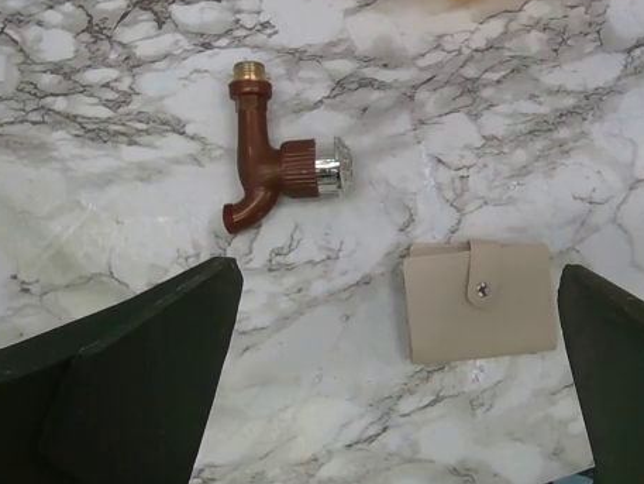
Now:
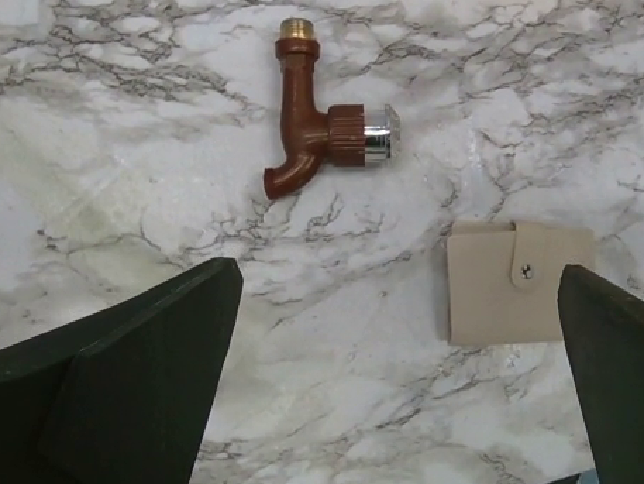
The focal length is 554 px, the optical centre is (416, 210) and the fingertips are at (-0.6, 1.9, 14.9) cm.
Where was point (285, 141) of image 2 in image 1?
[242, 178]
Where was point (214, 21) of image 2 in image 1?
[172, 68]
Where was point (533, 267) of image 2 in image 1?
[489, 284]
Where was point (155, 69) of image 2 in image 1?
[117, 117]
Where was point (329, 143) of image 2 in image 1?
[282, 177]
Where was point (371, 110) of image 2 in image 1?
[324, 143]
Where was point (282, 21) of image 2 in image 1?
[235, 64]
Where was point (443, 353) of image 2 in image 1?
[407, 371]
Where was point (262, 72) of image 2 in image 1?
[220, 113]
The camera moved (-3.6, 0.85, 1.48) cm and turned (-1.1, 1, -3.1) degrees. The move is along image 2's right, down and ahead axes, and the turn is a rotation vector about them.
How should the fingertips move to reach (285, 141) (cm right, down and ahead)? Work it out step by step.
Same point in image 1: (242, 178)
Lens distortion: small
Corrected for the turn = (242, 178) rotated by (1.1, -1, 3.1) degrees = (233, 157)
Shift in x = 233 − 285 = -52 px
Pixels from centre = 233 − 416 = -183 px
Depth = (focal length × move right − pixels from centre × move ahead) ÷ shift = (554 × (-3.6) − (-183) × 1.48) ÷ (-52) = (-1994.4 − (-270.84)) ÷ (-52) = -1723.56 ÷ (-52) = 33.1 cm
Right of the camera = (x − centre x) × depth ÷ focal length = (285 − 416) × 33.1 ÷ 554 = -7.8 cm
Down from the camera = (y − centre y) × depth ÷ focal length = (141 − 210) × 33.1 ÷ 554 = -4.1 cm
From the fingertips = (right, down, depth) − fingertips = (-7.8, -4.1, 33.1) − (-0.6, 1.9, 14.9) = (-7.2, -6.0, 18.2) cm
Would the fingertips close on that exact spot? no
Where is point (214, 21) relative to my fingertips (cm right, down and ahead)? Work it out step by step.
Same point in image 1: (172, 68)
Lens distortion: small
Corrected for the turn = (172, 68) rotated by (1.1, -1, 3.1) degrees = (167, 42)
Shift in x = 167 − 214 = -47 px
Pixels from centre = 167 − 416 = -249 px
Depth = (focal length × move right − pixels from centre × move ahead) ÷ shift = (554 × (-3.6) − (-249) × 1.48) ÷ (-47) = (-1994.4 − (-368.52)) ÷ (-47) = -1625.88 ÷ (-47) = 34.6 cm
Right of the camera = (x − centre x) × depth ÷ focal length = (214 − 416) × 34.6 ÷ 554 = -12.6 cm
Down from the camera = (y − centre y) × depth ÷ focal length = (21 − 210) × 34.6 ÷ 554 = -11.8 cm
From the fingertips = (right, down, depth) − fingertips = (-12.6, -11.8, 34.6) − (-0.6, 1.9, 14.9) = (-12.0, -13.7, 19.7) cm
Would the fingertips close on that exact spot? no
